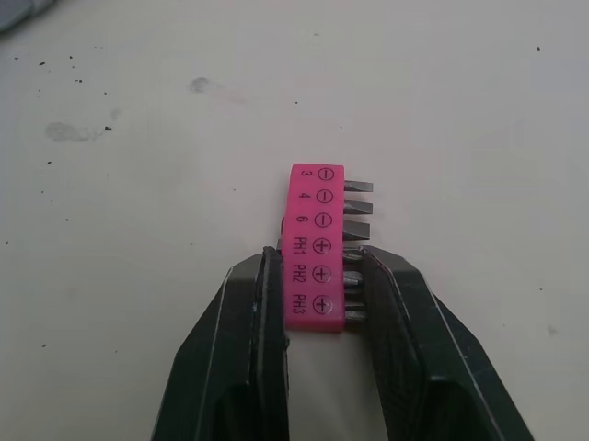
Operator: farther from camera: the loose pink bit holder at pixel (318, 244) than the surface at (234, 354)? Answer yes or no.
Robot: yes
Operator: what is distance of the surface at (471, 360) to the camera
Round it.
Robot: about 0.06 m
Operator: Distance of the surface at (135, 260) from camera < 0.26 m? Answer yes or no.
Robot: yes
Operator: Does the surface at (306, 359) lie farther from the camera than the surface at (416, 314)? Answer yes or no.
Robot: yes
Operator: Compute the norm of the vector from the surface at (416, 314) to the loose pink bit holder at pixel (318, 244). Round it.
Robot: about 0.03 m
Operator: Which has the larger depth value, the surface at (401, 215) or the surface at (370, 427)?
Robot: the surface at (401, 215)
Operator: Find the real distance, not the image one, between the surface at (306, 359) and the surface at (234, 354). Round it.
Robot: about 0.04 m
